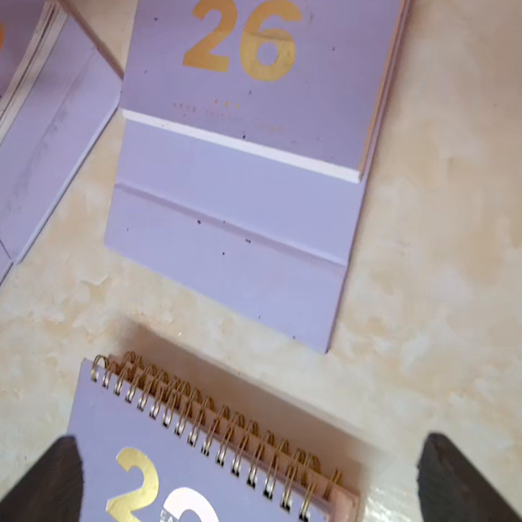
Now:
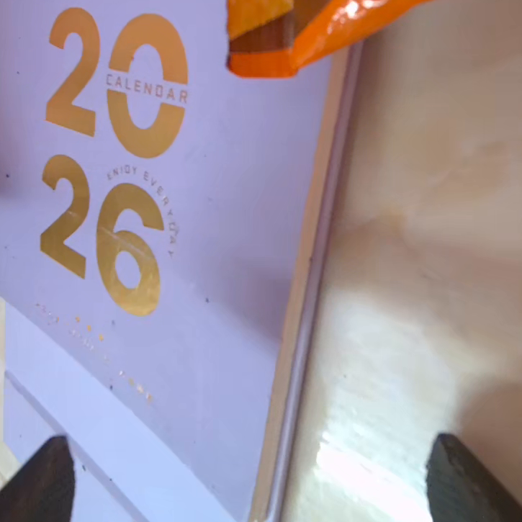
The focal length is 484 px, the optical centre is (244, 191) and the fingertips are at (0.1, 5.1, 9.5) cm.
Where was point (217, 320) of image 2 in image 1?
[340, 57]
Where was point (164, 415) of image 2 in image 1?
[290, 135]
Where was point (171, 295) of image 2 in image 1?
[304, 56]
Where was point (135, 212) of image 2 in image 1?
[278, 15]
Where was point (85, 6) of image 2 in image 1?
out of view
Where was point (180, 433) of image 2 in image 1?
[303, 142]
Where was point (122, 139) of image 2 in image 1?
out of view
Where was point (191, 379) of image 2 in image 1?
[316, 101]
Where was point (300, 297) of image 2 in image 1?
[394, 35]
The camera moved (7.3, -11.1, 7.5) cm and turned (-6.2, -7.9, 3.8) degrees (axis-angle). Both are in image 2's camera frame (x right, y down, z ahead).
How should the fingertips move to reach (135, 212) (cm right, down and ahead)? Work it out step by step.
Match in image 1: (278, 15)
Lens distortion: small, but non-square pixels can throw off triangulation
Depth by eye ≈ 14.2 cm
Right of the camera = (x - centre x) · depth / focal length = (135 - 244) · 14.2 / 484 = -3.2 cm
Down from the camera = (y - centre y) · depth / focal length = (212 - 191) · 14.2 / 484 = 0.6 cm
Offset = (right, down, depth) - fingertips = (-3.2, 0.6, 14.2) - (0.1, 5.1, 9.5) = (-3.3, -4.5, 4.7) cm
Between the fingers? no
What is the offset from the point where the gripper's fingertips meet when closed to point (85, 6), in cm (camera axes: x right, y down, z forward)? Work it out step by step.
Match in image 1: out of view, so can't triangulate
Depth by eye ≈ 15.0 cm
Right of the camera ≈ -4.9 cm
Down from the camera ≈ -5.4 cm
Offset = (right, down, depth) - fingertips = (-4.9, -5.4, 15.0) - (0.1, 5.1, 9.5) = (-5.0, -10.5, 5.5) cm
Between the fingers? no
